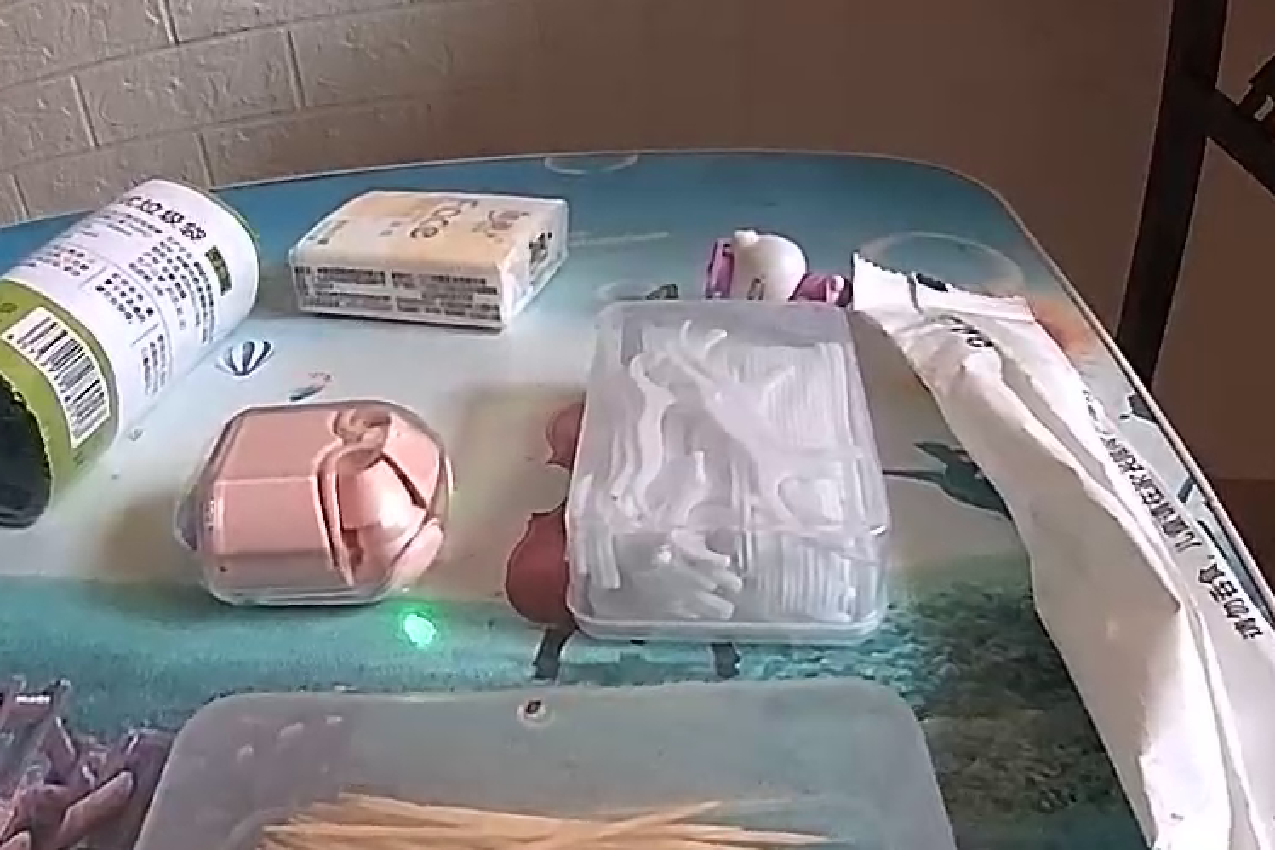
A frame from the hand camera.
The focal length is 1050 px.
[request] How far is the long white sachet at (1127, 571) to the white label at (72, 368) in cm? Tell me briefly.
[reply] Approximately 20.4 cm.
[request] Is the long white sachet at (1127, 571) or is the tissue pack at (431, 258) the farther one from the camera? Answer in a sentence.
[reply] My answer is the tissue pack.
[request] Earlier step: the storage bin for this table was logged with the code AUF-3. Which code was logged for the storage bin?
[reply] AUF-3
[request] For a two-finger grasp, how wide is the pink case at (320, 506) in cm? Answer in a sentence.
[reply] That'd be about 4.7 cm.
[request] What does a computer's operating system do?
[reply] Manages its hardware and programs
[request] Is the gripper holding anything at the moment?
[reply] Nothing that can be seen
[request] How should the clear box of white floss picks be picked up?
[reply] Grip it gently by its sides and keep it level so the lid stays shut and the picks don't spill.
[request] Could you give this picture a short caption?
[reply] Small household items are spread out on a colourful printed tabletop beside a pale brick-patterned wall.
